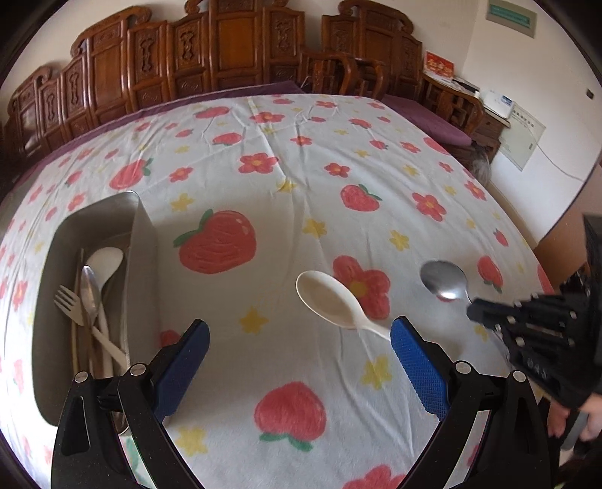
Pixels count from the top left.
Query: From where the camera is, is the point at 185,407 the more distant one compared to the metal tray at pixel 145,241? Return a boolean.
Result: false
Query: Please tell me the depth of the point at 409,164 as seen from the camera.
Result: 34.2 centimetres
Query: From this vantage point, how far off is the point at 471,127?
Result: 85.2 centimetres
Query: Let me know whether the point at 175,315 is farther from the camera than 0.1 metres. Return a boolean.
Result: true
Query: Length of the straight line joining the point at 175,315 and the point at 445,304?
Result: 25.0 centimetres
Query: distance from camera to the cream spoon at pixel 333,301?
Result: 18.4 centimetres
